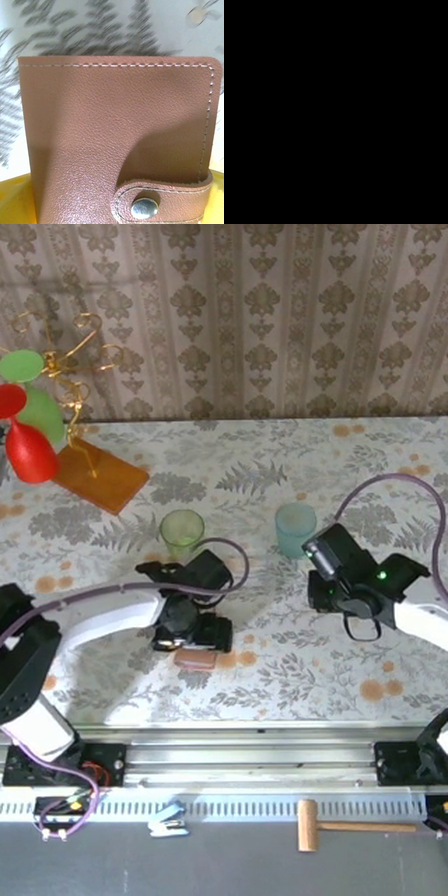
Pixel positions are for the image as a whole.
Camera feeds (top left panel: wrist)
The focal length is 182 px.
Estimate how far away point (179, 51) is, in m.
0.089
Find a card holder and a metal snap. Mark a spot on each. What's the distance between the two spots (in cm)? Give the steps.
Card holder: at (117, 131), depth ≈ 6.6 cm
Metal snap: at (145, 208), depth ≈ 7.0 cm
Offset across the image ≈ 3.2 cm
Depth offset = 7.0 − 6.6 = 0.4 cm
Straight-line distance = √(offset across the image² + depth offset²) = √(3.2² + 0.4²) = 3.2 cm
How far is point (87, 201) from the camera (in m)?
0.074
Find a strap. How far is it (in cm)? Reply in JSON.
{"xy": [169, 193], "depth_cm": 7.0}
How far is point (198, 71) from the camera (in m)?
0.062
